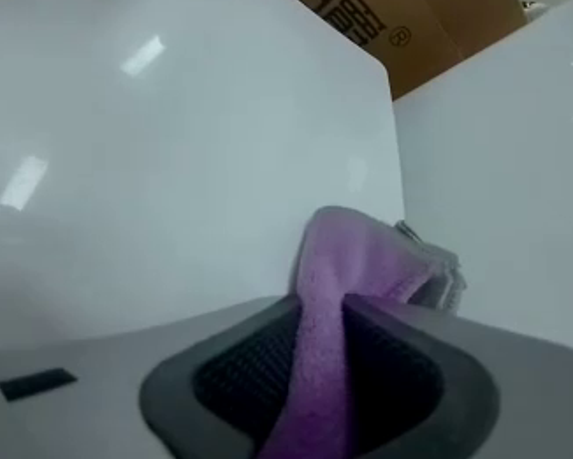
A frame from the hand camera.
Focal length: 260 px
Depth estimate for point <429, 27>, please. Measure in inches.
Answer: The depth is 11.0 in.
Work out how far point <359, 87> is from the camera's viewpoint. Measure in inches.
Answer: Roughly 8.9 in from the viewpoint.
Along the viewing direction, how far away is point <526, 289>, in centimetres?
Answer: 13.2 cm.
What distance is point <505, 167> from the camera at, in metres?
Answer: I'd estimate 0.164 m.
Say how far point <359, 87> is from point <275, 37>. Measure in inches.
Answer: My estimate is 3.8 in.
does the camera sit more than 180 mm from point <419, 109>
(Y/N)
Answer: Y
